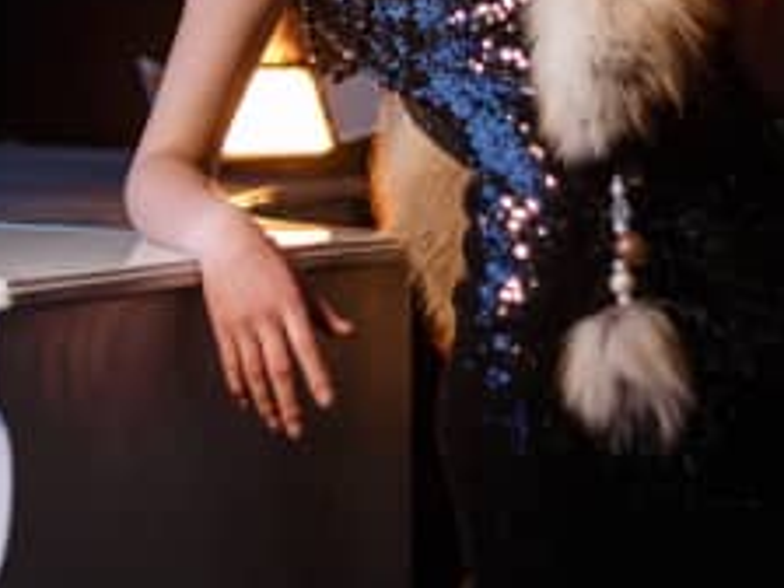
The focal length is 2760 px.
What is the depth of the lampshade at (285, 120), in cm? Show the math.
Edge pixels: (221, 147), (336, 146)
Real size ~ 14.5 cm
Size in pixels = sqrt((336 - 221)**2 + (147 - 146)**2) = 115 px
Distance from the camera = focal length * real size / size in pixels = 2760 * 14.5 / 115 = 348.0 cm
